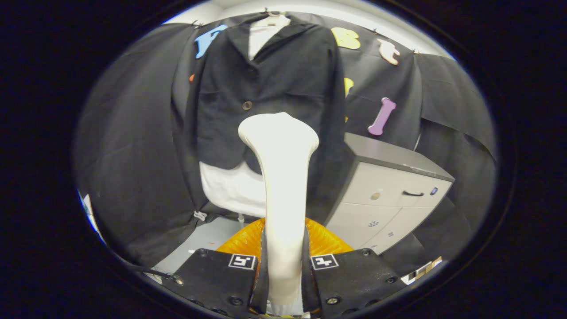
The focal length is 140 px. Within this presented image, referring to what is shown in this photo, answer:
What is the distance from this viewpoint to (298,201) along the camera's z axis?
120 millimetres

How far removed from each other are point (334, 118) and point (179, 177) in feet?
3.74

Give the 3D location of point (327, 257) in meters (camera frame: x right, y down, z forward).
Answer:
(0.024, 0.066, 0.064)

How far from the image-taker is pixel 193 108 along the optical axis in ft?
1.12

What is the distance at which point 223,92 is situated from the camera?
315mm

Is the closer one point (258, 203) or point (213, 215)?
point (258, 203)

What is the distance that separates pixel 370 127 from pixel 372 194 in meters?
0.62

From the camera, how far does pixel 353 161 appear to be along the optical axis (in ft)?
1.08

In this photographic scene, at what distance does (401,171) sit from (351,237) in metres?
0.38

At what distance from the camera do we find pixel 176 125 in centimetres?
71.3

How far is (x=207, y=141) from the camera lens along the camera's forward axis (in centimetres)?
35.4

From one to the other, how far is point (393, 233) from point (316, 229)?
677mm

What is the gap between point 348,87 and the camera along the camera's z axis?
650mm

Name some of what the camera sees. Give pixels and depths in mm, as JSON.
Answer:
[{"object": "grey cabinet", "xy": [390, 195], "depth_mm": 354}, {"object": "garment steamer", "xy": [280, 177], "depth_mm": 127}, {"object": "dark jacket", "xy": [266, 88], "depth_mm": 315}, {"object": "white shirt", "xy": [230, 188], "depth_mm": 395}]

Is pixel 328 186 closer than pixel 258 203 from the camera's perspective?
No

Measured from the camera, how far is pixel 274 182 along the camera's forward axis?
12.6 centimetres

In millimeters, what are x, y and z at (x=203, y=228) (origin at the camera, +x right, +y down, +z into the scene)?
(-833, 757, 1079)

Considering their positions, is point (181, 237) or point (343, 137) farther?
point (181, 237)
